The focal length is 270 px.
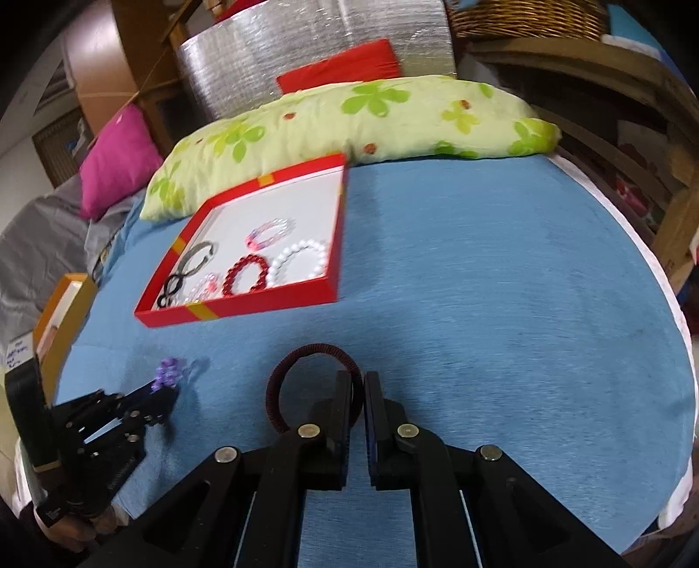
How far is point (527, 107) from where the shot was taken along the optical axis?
0.330 metres

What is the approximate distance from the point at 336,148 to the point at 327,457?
0.397 m

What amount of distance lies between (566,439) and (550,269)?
0.149m

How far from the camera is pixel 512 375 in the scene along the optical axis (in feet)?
0.500

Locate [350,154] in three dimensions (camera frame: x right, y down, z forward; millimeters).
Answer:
(-5, -233, 359)

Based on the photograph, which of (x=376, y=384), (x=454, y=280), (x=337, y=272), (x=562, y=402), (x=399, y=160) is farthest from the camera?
(x=399, y=160)

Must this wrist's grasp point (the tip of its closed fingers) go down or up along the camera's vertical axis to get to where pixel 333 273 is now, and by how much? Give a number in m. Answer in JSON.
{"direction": "up", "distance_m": 0.066}

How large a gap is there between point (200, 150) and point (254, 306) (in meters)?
0.402

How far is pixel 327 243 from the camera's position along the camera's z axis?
10.57 inches

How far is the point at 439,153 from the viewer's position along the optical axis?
0.349m

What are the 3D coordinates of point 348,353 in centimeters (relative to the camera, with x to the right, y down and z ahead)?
(-0.4, 3.3, 19.2)

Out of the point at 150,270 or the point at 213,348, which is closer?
the point at 213,348

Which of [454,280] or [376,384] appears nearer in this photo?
[376,384]

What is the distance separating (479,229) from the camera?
0.245 meters

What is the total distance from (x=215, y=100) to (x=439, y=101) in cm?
96.6

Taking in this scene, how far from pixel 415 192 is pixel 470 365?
9.19 inches

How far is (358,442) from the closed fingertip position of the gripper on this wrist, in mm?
52

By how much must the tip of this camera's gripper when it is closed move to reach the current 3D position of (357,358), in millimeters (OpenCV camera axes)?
(1, -1, 59)

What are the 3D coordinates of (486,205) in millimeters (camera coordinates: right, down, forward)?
(153, -119, 267)

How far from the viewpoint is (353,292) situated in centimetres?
22.8

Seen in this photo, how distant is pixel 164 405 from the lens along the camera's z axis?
0.590 ft

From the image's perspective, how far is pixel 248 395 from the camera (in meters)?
0.189

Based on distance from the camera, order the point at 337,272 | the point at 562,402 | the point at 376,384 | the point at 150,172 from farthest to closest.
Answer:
the point at 150,172, the point at 337,272, the point at 562,402, the point at 376,384

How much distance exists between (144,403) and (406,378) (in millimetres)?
211

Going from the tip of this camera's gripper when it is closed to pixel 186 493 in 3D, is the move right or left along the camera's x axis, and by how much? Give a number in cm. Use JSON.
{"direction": "left", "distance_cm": 4.6}

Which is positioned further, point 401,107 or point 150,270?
point 150,270

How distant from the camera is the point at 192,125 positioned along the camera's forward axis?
0.784m
